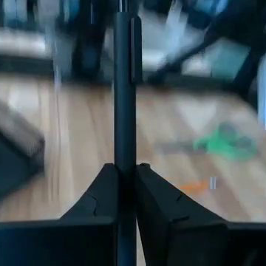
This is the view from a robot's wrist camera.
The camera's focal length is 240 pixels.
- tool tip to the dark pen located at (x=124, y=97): 4 cm
